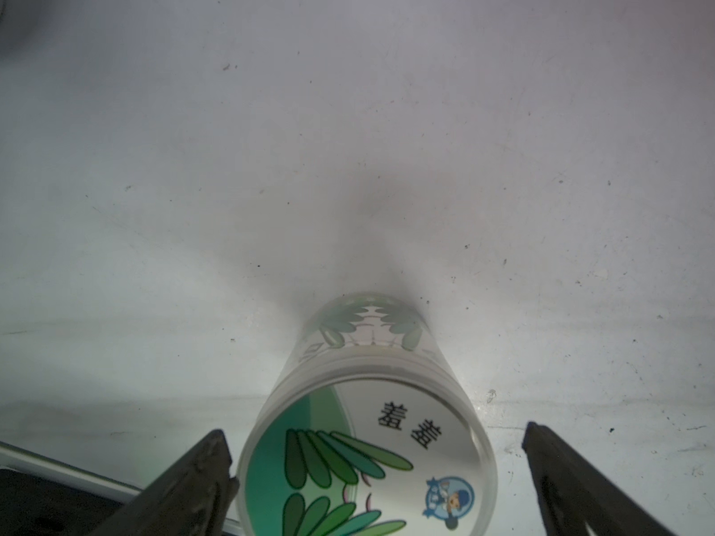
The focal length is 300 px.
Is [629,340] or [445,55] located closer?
[445,55]

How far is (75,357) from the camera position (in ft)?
0.557

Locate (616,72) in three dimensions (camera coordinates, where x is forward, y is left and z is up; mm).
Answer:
(143, -129, 91)

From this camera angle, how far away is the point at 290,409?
0.086 meters

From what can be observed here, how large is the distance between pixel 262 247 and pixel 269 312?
33 mm

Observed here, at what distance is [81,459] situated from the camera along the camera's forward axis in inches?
7.53

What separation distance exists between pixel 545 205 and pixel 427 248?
0.066 metres

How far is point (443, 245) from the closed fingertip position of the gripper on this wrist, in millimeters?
99

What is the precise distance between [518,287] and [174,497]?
16.7 centimetres

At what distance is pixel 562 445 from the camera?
0.262ft

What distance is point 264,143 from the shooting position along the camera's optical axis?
5.90 inches

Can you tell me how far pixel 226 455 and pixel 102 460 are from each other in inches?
5.78

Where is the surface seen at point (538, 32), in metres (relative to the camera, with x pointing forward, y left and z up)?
(0.140, -0.087, 0.106)

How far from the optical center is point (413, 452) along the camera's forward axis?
0.088 metres

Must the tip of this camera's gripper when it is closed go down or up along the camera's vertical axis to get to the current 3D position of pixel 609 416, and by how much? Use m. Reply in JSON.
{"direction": "down", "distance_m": 0.037}

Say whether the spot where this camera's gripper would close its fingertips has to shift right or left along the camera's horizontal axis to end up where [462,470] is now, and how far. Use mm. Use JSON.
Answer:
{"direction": "right", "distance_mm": 27}

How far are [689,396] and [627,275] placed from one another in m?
0.093

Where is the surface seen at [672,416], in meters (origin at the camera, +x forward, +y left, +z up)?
(0.182, -0.201, -0.089)

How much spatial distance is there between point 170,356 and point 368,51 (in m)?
0.180

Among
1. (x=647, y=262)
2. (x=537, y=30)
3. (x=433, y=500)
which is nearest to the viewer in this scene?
(x=433, y=500)

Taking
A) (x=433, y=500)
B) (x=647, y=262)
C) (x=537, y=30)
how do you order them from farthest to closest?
(x=647, y=262) > (x=537, y=30) > (x=433, y=500)

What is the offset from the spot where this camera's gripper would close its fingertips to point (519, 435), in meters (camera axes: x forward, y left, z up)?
(0.089, -0.097, -0.048)

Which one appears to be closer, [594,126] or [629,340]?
[594,126]

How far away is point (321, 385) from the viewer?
8.6cm

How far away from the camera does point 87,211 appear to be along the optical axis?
0.510ft

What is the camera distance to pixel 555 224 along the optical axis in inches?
6.22

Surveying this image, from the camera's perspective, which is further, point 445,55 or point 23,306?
point 23,306
